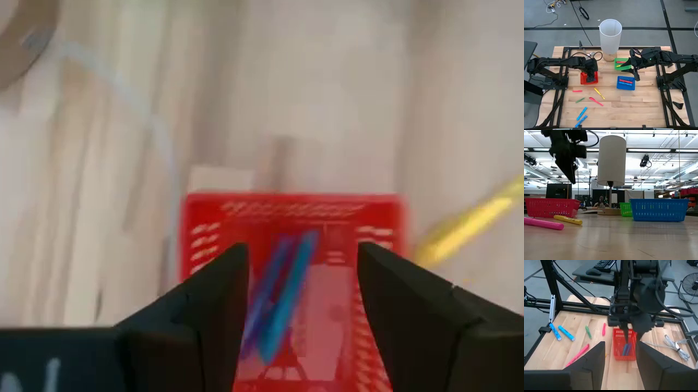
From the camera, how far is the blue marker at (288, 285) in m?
0.222
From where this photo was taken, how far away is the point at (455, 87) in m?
0.232
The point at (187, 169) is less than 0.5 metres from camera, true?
Yes.
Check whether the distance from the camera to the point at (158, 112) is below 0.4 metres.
Yes.
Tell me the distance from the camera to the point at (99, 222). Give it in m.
0.236
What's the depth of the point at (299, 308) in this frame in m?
0.228
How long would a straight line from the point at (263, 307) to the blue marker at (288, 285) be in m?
0.021
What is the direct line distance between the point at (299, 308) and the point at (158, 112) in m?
0.159
